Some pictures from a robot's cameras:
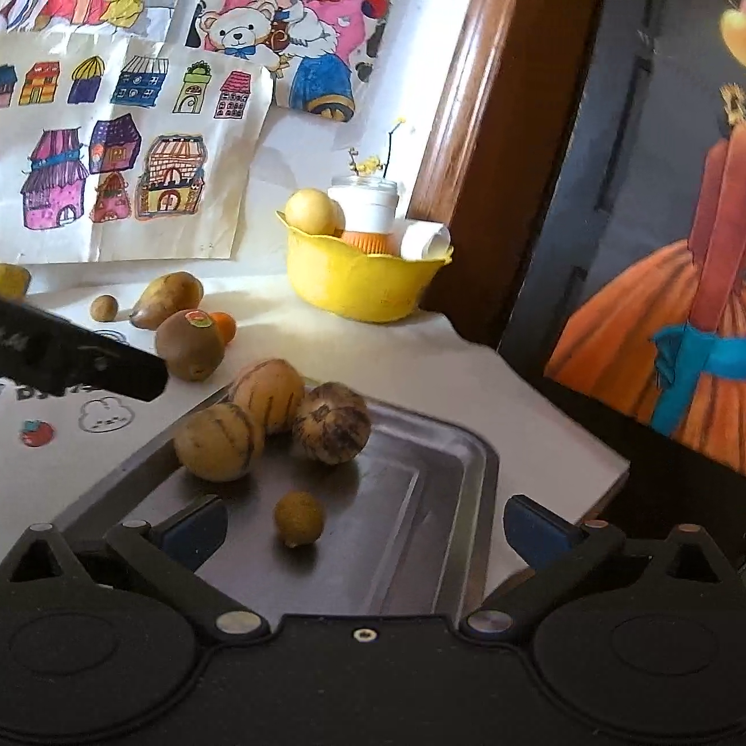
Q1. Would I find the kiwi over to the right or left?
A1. left

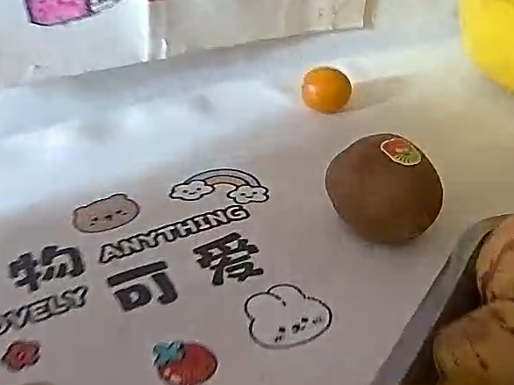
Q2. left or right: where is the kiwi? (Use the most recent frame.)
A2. right

